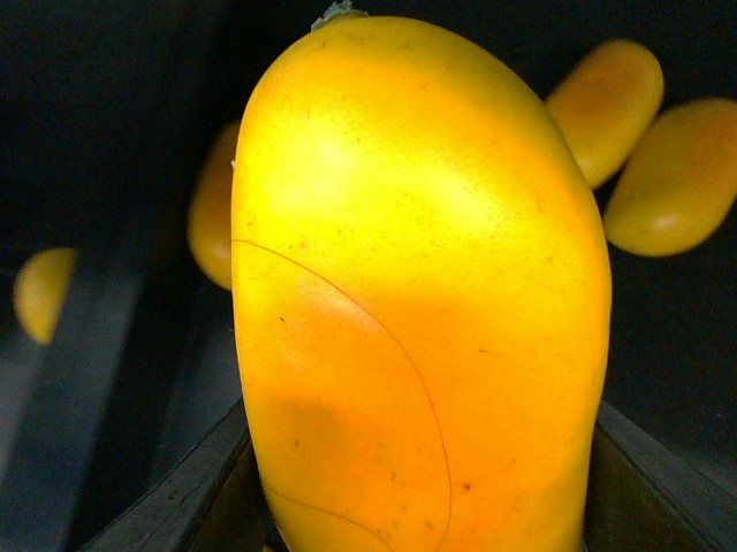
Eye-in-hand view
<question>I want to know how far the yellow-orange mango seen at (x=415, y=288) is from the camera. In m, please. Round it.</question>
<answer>0.06</answer>
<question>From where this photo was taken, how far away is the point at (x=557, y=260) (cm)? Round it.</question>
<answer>6</answer>
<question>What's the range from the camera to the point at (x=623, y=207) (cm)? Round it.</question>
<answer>27</answer>
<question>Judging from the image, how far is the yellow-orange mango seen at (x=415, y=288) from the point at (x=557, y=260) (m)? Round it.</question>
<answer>0.02</answer>
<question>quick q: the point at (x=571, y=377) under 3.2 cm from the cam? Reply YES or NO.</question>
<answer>NO</answer>
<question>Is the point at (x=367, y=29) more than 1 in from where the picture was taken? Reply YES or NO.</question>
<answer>YES</answer>
